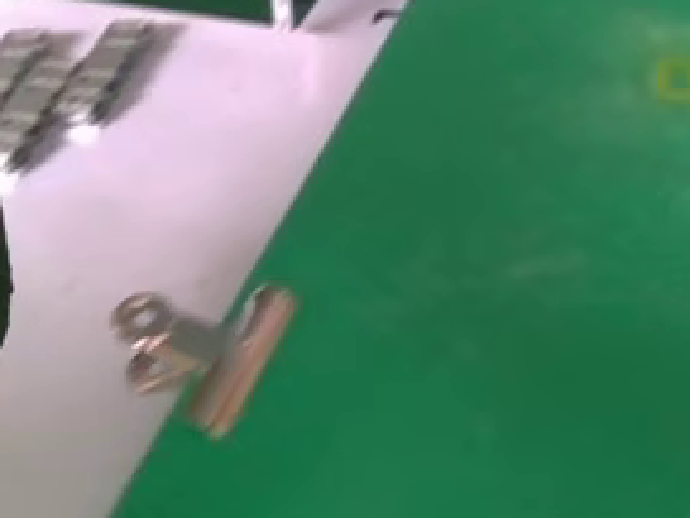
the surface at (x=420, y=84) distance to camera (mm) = 564
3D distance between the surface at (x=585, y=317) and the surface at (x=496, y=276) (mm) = 40
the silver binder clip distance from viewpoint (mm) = 435
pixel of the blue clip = not in the image
